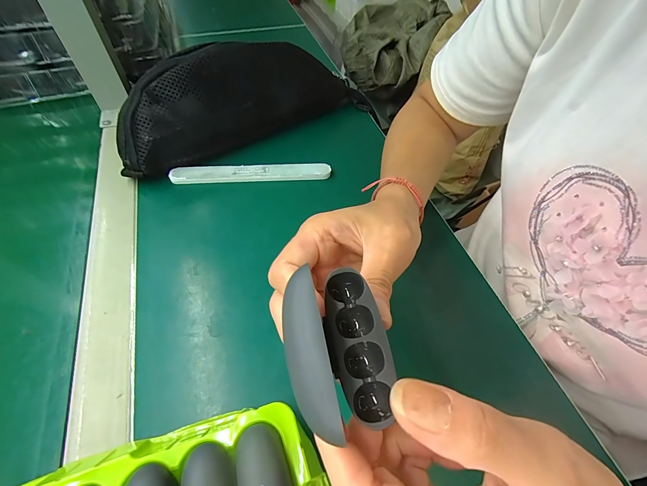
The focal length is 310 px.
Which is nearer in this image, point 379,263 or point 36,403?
point 379,263

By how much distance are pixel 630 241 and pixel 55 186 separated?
72.9 cm

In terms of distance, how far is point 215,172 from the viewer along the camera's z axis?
34.1 cm

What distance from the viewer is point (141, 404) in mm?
215

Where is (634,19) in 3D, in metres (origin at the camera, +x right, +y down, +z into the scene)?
(0.159, -0.115, 0.159)

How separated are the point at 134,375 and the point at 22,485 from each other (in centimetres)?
7.6

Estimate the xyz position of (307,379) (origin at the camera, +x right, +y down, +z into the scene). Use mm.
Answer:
(-6, 51, 116)

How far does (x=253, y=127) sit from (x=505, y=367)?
0.37 meters

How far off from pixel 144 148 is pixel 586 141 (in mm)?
363

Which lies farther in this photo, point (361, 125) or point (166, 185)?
point (361, 125)

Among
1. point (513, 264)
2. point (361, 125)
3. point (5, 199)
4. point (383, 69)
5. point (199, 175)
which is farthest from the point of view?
point (383, 69)

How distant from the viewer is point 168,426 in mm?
208

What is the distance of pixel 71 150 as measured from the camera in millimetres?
486

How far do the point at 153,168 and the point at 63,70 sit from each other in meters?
0.24

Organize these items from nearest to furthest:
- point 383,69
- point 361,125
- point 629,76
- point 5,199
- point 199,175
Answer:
point 629,76 < point 199,175 < point 361,125 < point 5,199 < point 383,69

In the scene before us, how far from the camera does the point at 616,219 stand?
0.622 feet

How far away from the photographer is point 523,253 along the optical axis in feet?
0.83

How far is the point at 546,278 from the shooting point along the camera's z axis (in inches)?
9.64

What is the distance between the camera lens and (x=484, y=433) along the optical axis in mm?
98

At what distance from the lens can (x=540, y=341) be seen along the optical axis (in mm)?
267

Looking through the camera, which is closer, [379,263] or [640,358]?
[379,263]

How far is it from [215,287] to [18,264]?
0.55 meters

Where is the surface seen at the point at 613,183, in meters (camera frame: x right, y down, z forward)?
(0.175, -0.036, 0.187)
